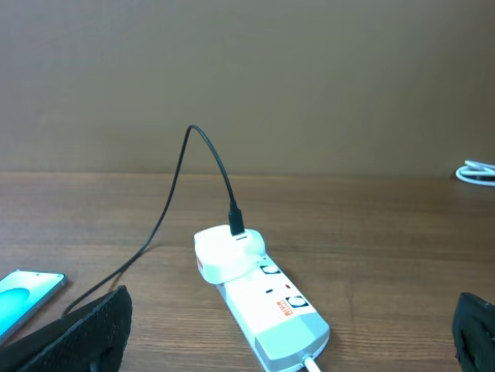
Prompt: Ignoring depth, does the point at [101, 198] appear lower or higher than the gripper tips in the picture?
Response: higher

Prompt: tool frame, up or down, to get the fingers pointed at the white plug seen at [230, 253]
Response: down

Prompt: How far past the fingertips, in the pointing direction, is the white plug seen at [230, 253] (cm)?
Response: 20.1 centimeters

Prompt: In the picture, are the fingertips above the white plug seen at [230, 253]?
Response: no

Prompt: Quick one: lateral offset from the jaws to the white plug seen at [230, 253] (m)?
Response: left by 0.063 meters

